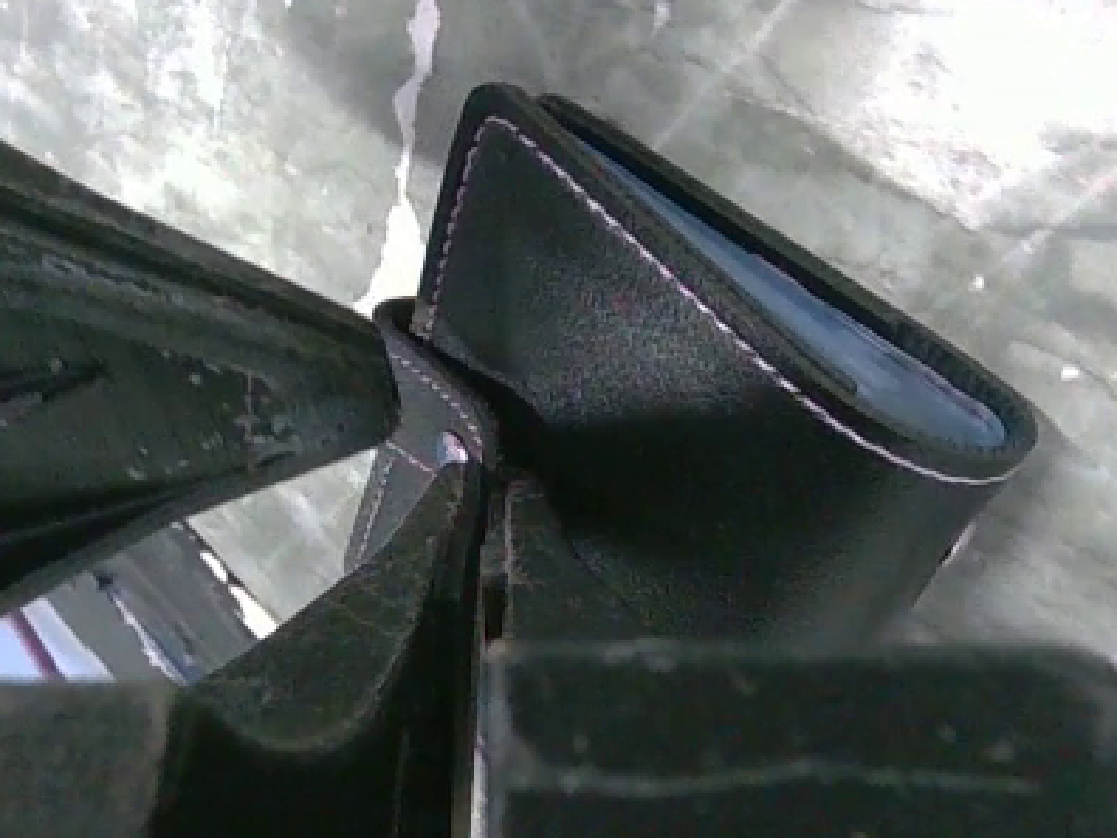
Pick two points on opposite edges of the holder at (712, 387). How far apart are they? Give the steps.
Physical size ≈ 7.3 cm
Edge pixels: (422, 291), (906, 602)
Size in pixels = sqrt((906 - 422)^2 + (602 - 291)^2) = 575 px
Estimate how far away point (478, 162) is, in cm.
13.6
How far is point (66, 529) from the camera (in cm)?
13.0
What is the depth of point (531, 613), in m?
0.091
